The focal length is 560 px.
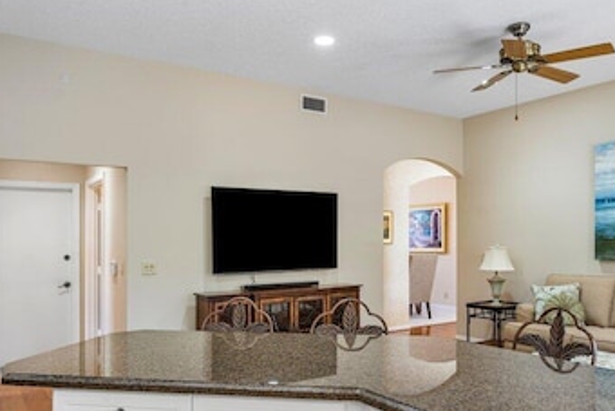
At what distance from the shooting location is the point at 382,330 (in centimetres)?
276

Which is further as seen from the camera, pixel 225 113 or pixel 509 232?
pixel 509 232

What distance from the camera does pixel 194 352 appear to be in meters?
2.16

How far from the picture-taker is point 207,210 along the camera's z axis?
5.02 metres

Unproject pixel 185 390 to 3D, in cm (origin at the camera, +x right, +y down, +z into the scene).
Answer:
(-37, 57, 170)

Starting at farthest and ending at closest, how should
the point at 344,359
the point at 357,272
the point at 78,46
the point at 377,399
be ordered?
the point at 357,272
the point at 78,46
the point at 344,359
the point at 377,399

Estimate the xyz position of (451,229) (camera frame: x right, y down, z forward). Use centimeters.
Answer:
(264, 45, 1012)

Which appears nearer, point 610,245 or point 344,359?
point 344,359

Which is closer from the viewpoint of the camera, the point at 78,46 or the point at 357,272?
the point at 78,46

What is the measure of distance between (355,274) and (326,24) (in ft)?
8.96

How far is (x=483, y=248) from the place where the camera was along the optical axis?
21.1 feet

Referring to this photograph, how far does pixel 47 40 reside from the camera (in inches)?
173

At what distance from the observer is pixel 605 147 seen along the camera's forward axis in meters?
5.23

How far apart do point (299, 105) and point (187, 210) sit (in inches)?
60.6

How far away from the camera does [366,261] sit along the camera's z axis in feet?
19.4

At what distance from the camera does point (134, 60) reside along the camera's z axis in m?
4.77

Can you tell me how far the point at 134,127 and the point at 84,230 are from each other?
195cm

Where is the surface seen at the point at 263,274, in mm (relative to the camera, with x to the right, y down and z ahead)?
(-409, 657, 5275)

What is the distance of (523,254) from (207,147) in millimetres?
3524

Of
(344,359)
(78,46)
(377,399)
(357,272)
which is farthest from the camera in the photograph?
(357,272)

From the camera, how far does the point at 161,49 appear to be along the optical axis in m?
4.55

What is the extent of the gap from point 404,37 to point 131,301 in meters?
2.98

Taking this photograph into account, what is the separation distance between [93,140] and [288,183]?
1.78 m
